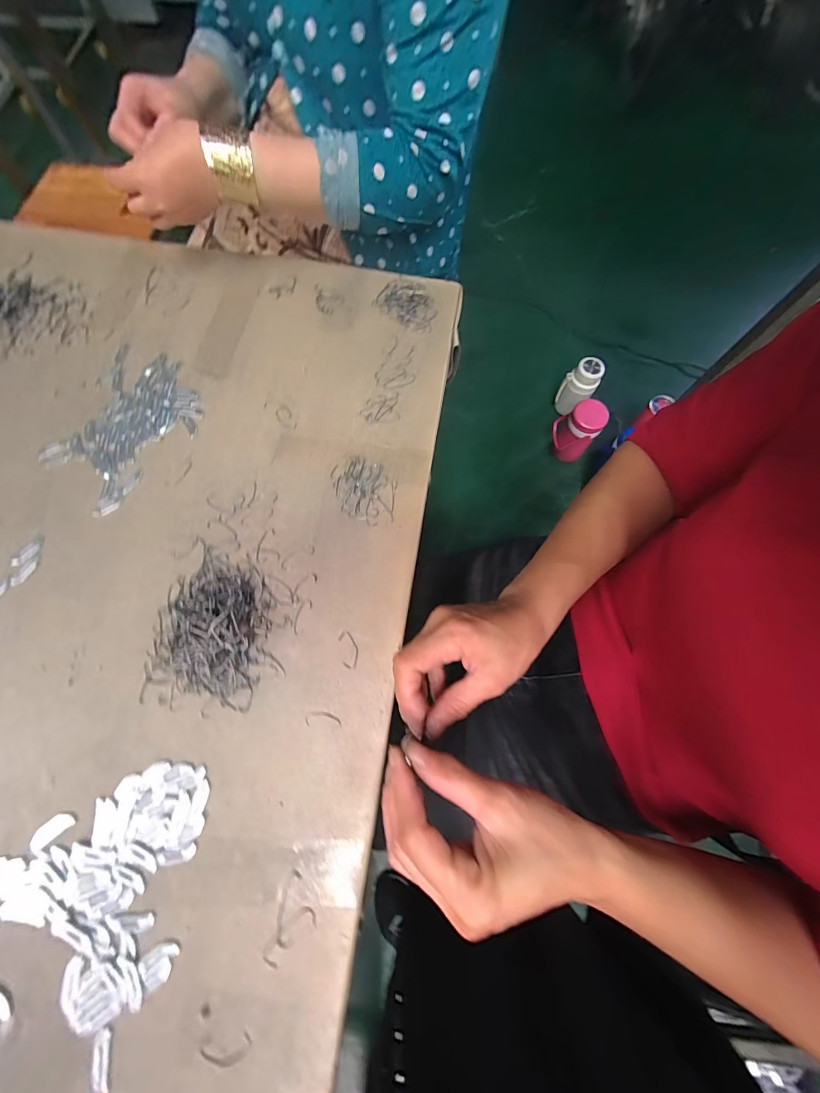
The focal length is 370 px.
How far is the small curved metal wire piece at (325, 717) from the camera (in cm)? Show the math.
Opposite edges: (305, 719), (341, 720)
Actual span ≈ 3.4 cm
Apparent span = √((341 - 305)² + (720 - 719)²) = 36 px
Distance = focal length × actual span / apparent span = 370 × 3.4 / 36 = 34.9 cm
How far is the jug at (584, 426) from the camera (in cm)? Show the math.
Opposite edges: (601, 401), (554, 456)
Actual span ≈ 24.0 cm
Apparent span = √((601 - 554)² + (456 - 401)²) = 72 px
Distance = focal length × actual span / apparent span = 370 × 24.0 / 72 = 123.3 cm
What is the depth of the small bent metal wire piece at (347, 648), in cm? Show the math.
Opposite edges: (346, 631), (351, 670)
Actual span ≈ 3.9 cm
Apparent span = √((351 - 346)² + (670 - 631)²) = 39 px
Distance = focal length × actual span / apparent span = 370 × 3.9 / 39 = 37.0 cm
